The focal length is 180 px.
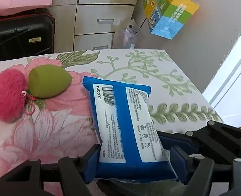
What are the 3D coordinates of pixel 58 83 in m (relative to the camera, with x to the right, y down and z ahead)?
(-0.074, -0.018, 0.209)

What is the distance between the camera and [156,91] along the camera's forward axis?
0.266 m

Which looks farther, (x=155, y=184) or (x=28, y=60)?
(x=28, y=60)

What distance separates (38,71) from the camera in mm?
194

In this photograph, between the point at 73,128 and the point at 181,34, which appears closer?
the point at 73,128

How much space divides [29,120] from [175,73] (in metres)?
0.247

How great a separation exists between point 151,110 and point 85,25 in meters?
0.830

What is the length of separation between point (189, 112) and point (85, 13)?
2.682 ft

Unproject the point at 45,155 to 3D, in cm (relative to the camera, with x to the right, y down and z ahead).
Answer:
(-7.7, 5.7, 16.6)

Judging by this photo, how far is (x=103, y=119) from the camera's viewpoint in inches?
6.39

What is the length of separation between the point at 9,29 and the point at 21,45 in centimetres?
8.2

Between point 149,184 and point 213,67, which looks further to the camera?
point 213,67

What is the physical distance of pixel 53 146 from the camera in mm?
174

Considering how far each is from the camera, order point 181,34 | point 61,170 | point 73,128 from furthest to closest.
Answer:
point 181,34, point 73,128, point 61,170

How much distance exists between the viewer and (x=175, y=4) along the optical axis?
0.543m

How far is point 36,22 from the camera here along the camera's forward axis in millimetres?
593

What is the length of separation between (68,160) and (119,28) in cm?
102.9

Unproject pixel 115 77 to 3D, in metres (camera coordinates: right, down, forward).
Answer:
(-0.008, -0.031, 0.267)

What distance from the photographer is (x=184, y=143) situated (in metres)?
0.156

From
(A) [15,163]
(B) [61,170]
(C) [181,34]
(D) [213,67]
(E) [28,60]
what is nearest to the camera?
(B) [61,170]

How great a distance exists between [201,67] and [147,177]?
22.81 inches

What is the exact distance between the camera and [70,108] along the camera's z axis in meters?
0.212

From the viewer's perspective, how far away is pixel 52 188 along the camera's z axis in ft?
0.473
